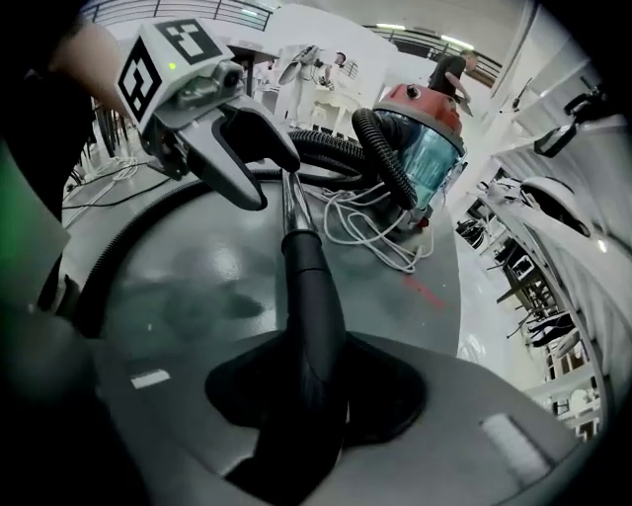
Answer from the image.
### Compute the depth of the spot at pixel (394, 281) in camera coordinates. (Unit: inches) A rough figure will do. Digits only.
12

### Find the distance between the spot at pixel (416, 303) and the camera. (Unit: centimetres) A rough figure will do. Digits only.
28

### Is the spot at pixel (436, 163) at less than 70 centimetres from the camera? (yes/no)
Yes

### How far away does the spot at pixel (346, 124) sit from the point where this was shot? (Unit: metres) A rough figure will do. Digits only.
2.16

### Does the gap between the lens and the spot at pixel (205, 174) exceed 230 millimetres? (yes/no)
No

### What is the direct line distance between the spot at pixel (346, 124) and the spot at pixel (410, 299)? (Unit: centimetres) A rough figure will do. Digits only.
313

